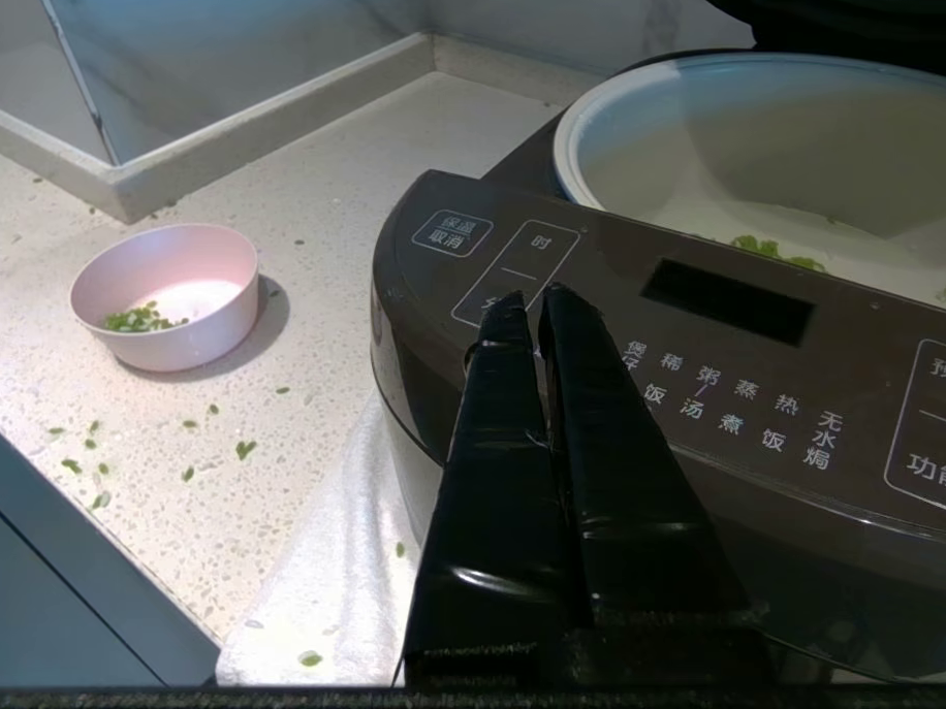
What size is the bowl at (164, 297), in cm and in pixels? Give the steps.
Physical size ≈ 11.9 cm
Endpoints: (70, 297), (257, 297)
Size in pixels = 257 − 70 = 187 px
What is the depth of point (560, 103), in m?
0.720
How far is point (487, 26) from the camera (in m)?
0.740
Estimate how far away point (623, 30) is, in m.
0.656
